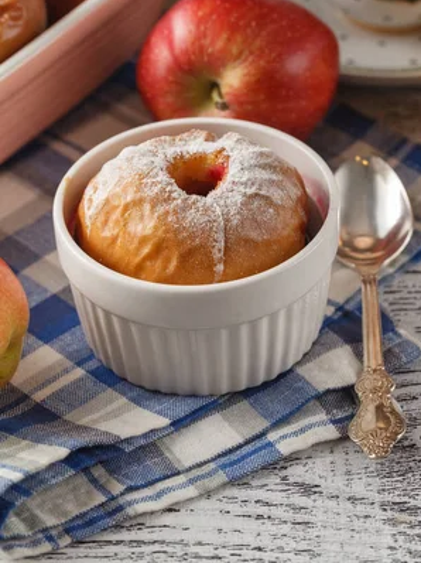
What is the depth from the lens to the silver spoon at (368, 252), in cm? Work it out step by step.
Edges: (372, 155), (382, 457)
Actual span across the view: about 10.1 cm
Apparent span = sqrt((382 - 372)^2 + (457 - 155)^2) = 302 px
Focal length: about 2030 px
Depth = focal length * actual span / apparent span = 2030 * 10.1 / 302 = 67.9 cm
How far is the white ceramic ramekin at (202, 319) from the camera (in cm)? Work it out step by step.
Edges: (55, 241), (338, 241)
Actual span across the view: about 8.7 cm
Apparent span = 338 - 55 = 283 px
Depth = focal length * actual span / apparent span = 2030 * 8.7 / 283 = 62.4 cm
